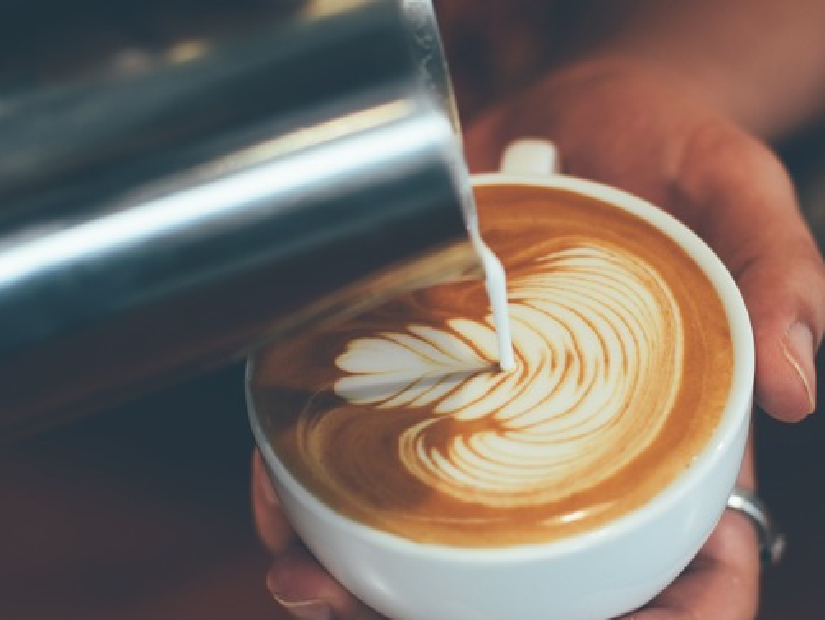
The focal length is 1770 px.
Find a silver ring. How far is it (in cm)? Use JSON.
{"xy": [760, 523], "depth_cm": 41.9}
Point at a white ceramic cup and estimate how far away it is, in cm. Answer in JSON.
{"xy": [559, 564], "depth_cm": 32.5}
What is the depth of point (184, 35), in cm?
29.1
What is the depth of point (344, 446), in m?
0.350
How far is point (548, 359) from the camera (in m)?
0.358
